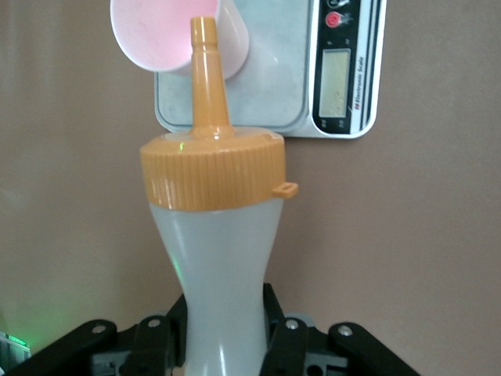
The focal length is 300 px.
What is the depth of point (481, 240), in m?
0.254
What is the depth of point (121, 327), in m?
0.397
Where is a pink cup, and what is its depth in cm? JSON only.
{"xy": [152, 31], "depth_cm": 19.9}
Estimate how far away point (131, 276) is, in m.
0.379
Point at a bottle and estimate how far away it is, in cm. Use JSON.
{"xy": [218, 188], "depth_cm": 8.8}
